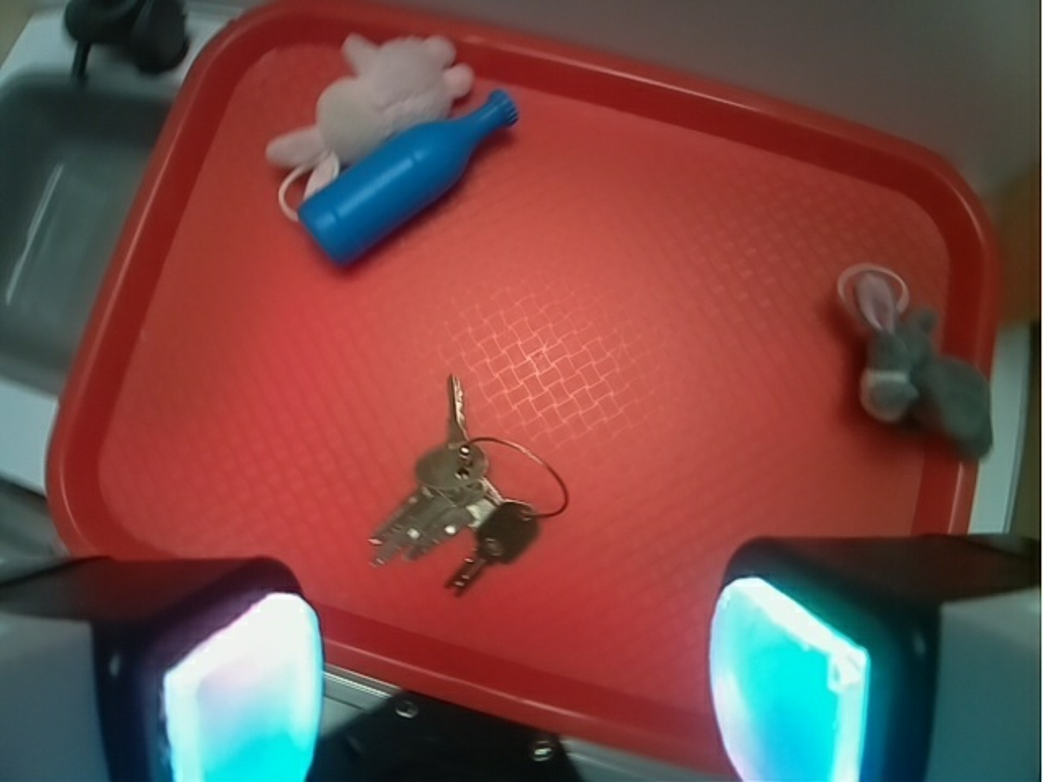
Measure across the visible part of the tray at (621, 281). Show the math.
Real size ~ 31.7 cm
Edges: (445, 697), (633, 63)
Size in pixels = sqrt((633 - 445)**2 + (697 - 63)**2) = 661 px
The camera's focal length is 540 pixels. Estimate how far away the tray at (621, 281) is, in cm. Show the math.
Distance = focal length * real size / size in pixels = 540 * 31.7 / 661 = 25.9 cm
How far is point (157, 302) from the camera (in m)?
0.262
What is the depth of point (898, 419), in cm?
24.4
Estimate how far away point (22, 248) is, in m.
0.305
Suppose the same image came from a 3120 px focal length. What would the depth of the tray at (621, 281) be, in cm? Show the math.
Distance = focal length * real size / size in pixels = 3120 * 31.7 / 661 = 149.6 cm
